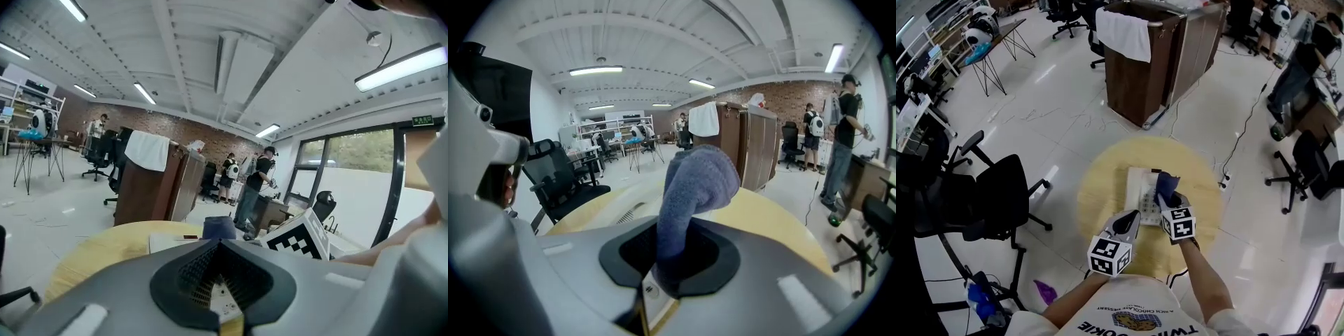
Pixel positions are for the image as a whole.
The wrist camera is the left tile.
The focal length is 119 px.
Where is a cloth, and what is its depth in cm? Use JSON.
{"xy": [217, 226], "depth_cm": 23.6}
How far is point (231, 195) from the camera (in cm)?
368.8
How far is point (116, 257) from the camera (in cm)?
20.0
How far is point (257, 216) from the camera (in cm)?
215.8
